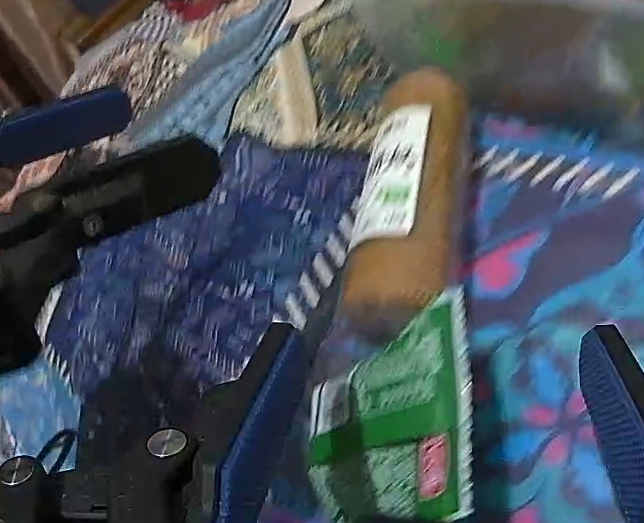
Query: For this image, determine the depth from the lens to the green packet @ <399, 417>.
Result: Maybe 127 millimeters.
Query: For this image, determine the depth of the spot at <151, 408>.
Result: Maybe 223 millimeters.
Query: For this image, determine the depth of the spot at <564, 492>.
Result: Maybe 128 millimeters.
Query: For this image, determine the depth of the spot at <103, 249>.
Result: Maybe 329 millimeters.
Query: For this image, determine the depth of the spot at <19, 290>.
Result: Maybe 90 millimeters.
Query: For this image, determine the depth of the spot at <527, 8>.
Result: Maybe 159 millimeters.
